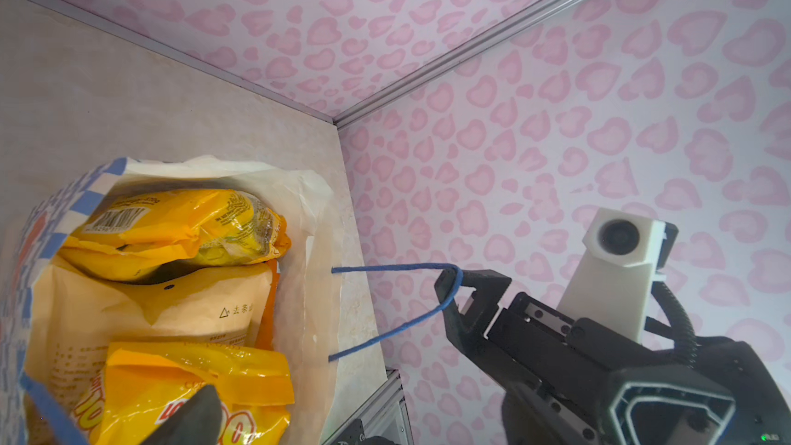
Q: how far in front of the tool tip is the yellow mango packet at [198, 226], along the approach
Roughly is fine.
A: Around 13 cm to go.
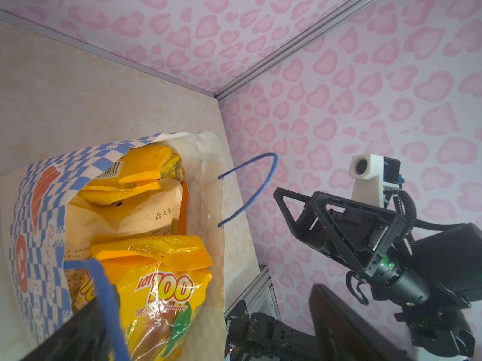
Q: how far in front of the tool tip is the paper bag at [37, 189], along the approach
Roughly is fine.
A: Around 10 cm to go.
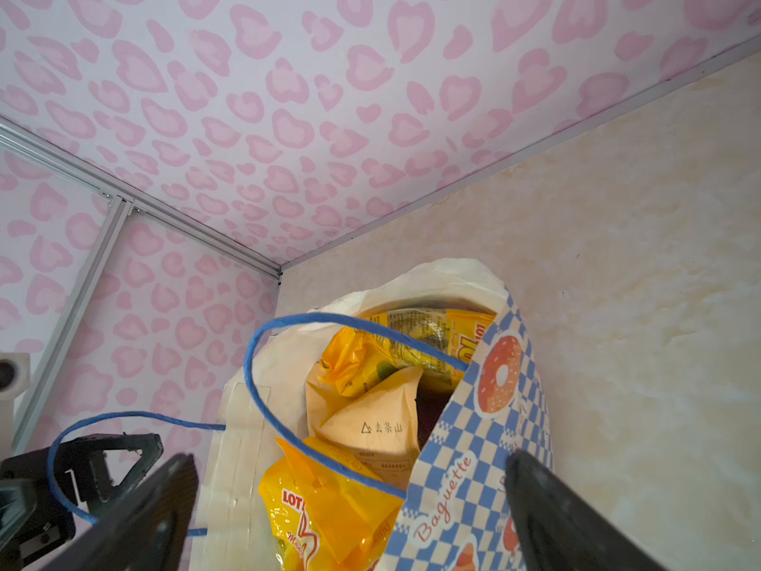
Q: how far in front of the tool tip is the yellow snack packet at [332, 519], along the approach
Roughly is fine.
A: Around 7 cm to go.
